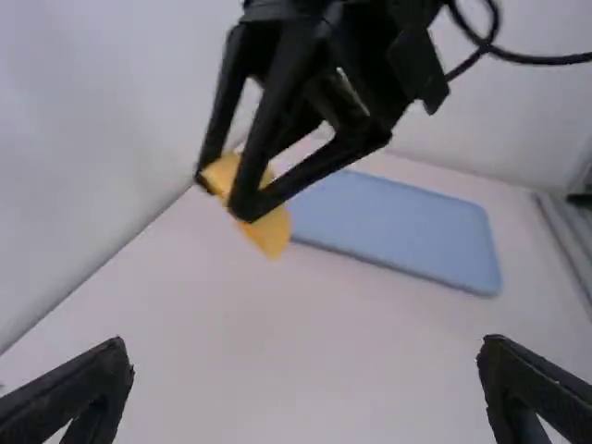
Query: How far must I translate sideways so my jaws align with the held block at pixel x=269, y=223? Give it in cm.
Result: 1.8 cm left.
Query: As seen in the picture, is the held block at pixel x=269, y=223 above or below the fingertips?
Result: Above.
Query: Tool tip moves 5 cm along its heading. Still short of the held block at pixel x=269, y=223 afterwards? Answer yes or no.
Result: Yes.
